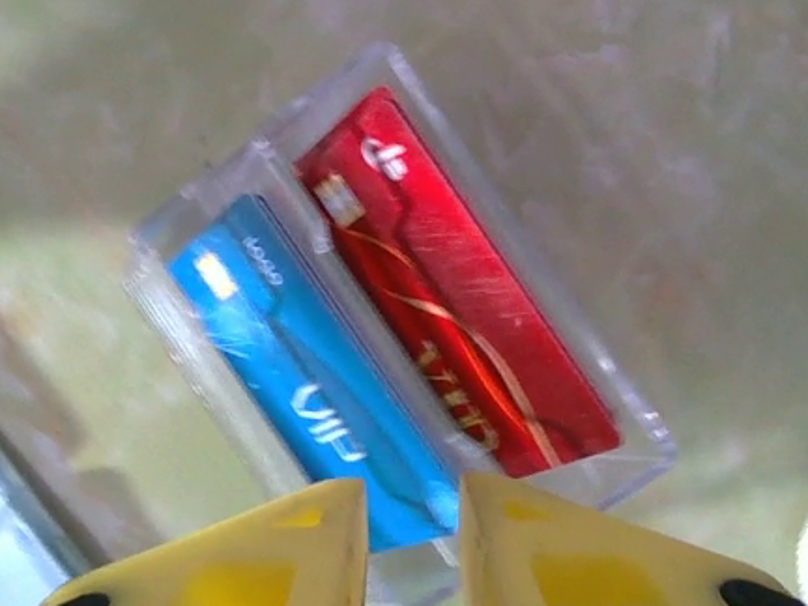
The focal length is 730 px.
Question: In pixel coordinates, is x of the blue-teal plastic card near (311, 382) minus x of the red plastic card near (451, 290) negative or positive?
Answer: Negative

Question: To crop this photo so the blue-teal plastic card near (311, 382) is cut out but the red plastic card near (451, 290) stays in, which side should be trimmed: right or left?
Answer: Left

Question: If you spun the picture half a turn, which of the red plastic card near (451, 290) or the blue-teal plastic card near (311, 382) would sit lower in the frame?
Answer: The red plastic card

